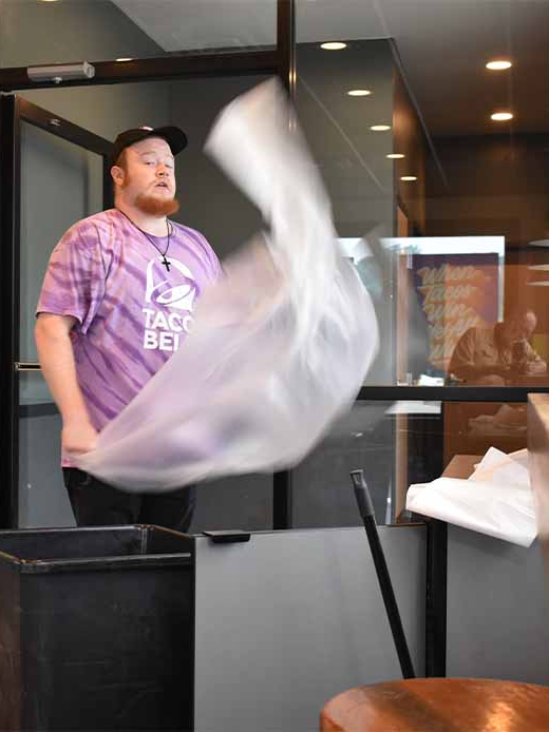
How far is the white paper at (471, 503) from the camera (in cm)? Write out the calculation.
Opposite edges: (405, 502), (535, 501)
Real size ~ 19.8 cm
Apparent size = sqrt((535 - 405)**2 + (502 - 501)**2) = 130 px
Focal length ~ 1060 px
Depth = focal length * real size / apparent size = 1060 * 19.8 / 130 = 161.4 cm
